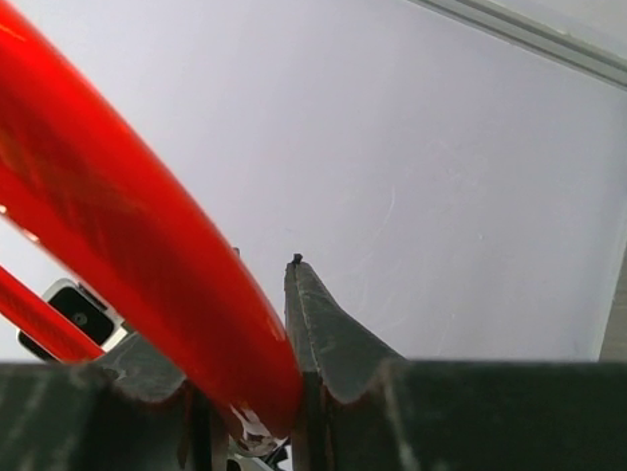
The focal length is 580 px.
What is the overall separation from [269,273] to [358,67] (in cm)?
31.0

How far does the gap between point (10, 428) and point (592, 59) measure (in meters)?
0.963

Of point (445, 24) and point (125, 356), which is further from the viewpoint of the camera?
point (445, 24)

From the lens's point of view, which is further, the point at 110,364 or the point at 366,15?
the point at 366,15

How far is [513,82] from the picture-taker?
85.0 cm

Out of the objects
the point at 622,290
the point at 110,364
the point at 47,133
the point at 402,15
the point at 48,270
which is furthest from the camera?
the point at 402,15

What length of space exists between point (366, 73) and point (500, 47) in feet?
0.683

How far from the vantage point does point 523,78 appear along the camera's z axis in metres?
0.853

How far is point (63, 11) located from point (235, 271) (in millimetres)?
794

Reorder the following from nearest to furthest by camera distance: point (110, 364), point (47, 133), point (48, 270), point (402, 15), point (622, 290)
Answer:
1. point (47, 133)
2. point (110, 364)
3. point (48, 270)
4. point (622, 290)
5. point (402, 15)

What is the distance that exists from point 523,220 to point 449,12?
12.38 inches

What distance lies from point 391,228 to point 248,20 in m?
0.346

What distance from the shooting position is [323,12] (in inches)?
31.52

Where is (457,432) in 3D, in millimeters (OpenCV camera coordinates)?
(8, 11, 33)

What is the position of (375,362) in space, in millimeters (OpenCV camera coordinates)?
(9, 18, 84)

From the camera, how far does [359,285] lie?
78.5cm

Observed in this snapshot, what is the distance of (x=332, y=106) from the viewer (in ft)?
2.606

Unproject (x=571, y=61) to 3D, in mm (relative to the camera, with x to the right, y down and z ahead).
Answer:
(375, -255, 857)

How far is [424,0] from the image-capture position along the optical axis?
32.26 inches

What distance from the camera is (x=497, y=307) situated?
2.695ft

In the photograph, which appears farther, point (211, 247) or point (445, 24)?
point (445, 24)

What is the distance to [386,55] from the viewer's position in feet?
2.672

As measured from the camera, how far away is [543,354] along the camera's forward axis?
2.720ft
